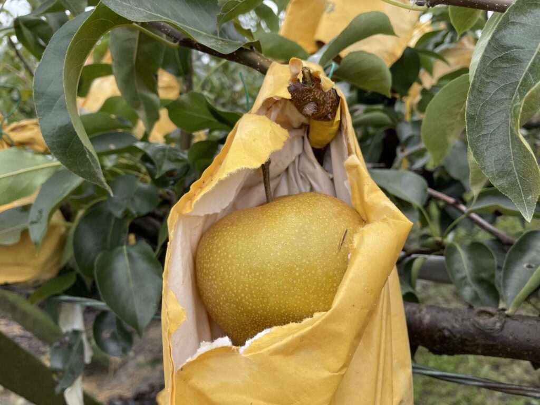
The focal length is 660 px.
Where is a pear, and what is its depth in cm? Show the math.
Position in the image: (275, 262)
Opposite edges: (205, 306), (356, 211)
Span in the image = √((356 - 205)² + (306 - 211)²) = 178 px
True span ≈ 9.1 cm
Distance = focal length · true span / span in the image = 660 · 9.1 / 178 = 33.7 cm
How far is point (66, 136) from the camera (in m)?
0.355
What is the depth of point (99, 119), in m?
0.498
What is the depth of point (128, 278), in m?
0.465
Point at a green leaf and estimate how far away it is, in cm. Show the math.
Position in the image: (58, 106)
Opposite edges: (56, 31), (77, 174)
Span in the image = √((77 - 56)² + (174 - 31)²) = 145 px
True span ≈ 7.8 cm
Distance = focal length · true span / span in the image = 660 · 7.8 / 145 = 35.5 cm
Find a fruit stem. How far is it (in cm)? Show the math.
Position in the image: (267, 180)
Opposite edges: (265, 162), (269, 202)
Span in the image = √((269 - 265)² + (202 - 162)²) = 40 px
True span ≈ 2.3 cm
Distance = focal length · true span / span in the image = 660 · 2.3 / 40 = 37.9 cm
